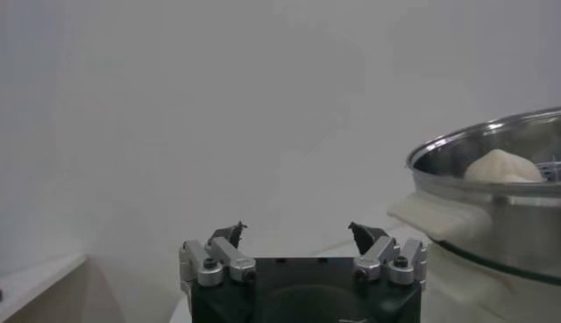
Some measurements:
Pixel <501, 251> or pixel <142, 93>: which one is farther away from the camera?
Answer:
Pixel <142, 93>
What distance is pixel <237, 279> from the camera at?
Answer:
5.9 inches
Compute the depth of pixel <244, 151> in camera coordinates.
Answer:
24.2 inches
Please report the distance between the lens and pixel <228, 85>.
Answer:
23.1 inches
